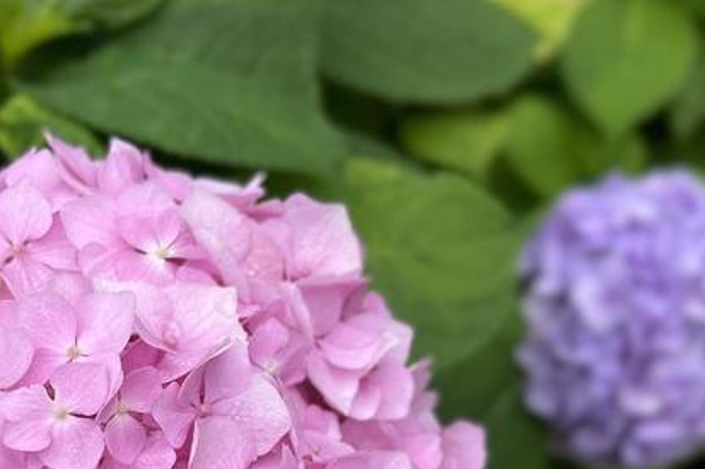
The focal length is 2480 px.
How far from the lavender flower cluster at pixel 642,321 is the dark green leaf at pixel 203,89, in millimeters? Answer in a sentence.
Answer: Taking depth into account, the dark green leaf at pixel 203,89 and the lavender flower cluster at pixel 642,321 are 340mm apart.
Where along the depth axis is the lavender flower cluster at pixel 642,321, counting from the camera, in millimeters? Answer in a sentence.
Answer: From the lens, the lavender flower cluster at pixel 642,321 is about 1149mm away.
